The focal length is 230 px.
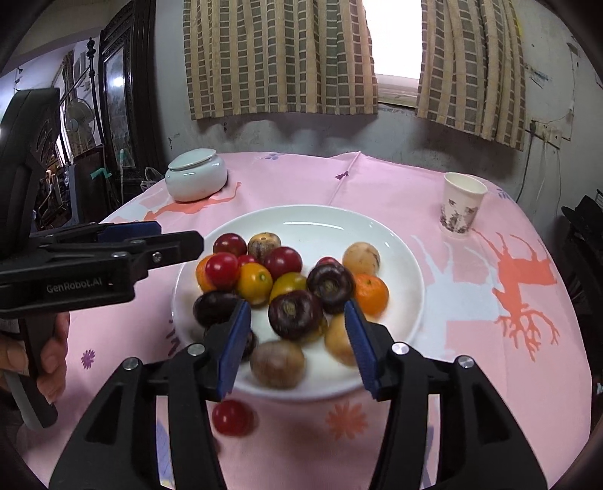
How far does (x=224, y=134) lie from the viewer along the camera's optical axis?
1.07m

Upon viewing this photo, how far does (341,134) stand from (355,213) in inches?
29.13

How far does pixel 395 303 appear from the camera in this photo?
0.21m

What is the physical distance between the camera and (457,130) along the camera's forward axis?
67.4 centimetres

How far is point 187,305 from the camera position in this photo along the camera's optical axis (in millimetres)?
205

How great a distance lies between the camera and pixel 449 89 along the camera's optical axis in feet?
1.74

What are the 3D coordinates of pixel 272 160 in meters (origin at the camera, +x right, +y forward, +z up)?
(-0.065, 0.547, 0.212)

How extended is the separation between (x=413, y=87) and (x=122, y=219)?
3.440 ft

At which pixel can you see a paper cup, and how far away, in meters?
(460, 203), 0.255 meters

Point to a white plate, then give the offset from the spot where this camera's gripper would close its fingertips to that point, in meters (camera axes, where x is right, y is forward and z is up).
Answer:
(399, 256), offset (0.110, 0.109, 0.025)

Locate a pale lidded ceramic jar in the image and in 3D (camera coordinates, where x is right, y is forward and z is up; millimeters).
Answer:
(196,174), at (-193, 398, 137)

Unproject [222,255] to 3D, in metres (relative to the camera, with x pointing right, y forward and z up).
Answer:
(-0.064, 0.188, -0.008)

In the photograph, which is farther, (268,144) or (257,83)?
(268,144)

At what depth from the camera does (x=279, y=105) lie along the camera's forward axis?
0.79 m

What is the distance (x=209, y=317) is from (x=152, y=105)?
1499mm

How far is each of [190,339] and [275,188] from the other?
1.037ft

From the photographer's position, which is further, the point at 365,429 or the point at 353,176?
the point at 353,176

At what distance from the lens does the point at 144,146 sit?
3.550 ft

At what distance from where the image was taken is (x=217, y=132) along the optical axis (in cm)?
107.8

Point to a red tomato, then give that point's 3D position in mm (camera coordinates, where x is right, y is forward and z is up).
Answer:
(231, 418), at (-46, 124, -120)

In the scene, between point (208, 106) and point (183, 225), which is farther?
point (208, 106)
